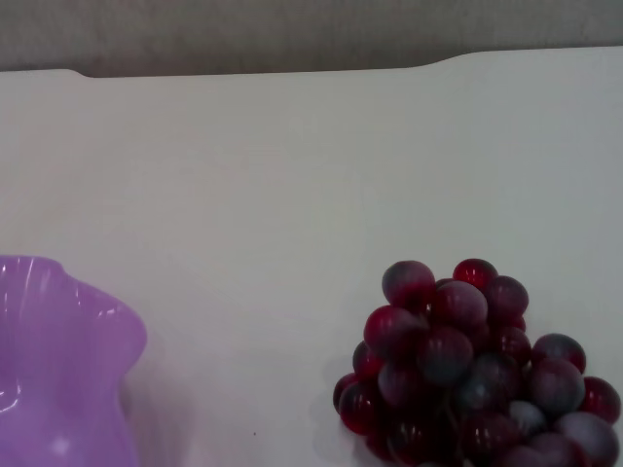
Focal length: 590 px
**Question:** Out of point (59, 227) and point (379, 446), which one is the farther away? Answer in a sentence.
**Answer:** Point (59, 227), it's more distant.

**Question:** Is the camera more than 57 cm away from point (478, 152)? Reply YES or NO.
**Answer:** NO

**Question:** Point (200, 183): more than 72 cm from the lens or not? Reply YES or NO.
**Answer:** NO

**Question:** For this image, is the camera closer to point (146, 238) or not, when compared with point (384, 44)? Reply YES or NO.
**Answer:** YES

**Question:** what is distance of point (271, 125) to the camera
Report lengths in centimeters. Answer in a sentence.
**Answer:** That's 44.1 cm.

